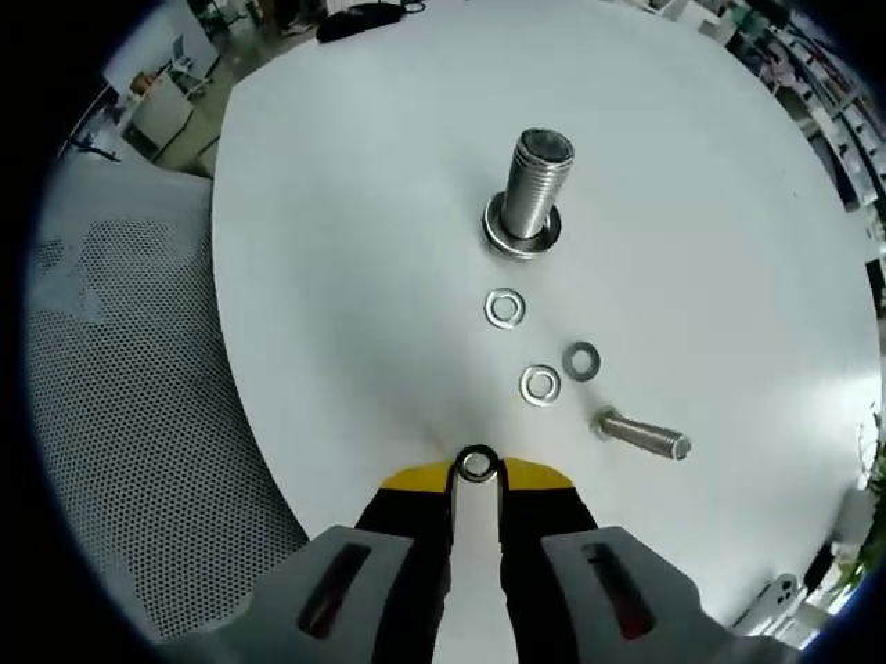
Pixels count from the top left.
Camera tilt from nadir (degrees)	10°
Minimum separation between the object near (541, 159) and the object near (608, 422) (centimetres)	8.6 cm
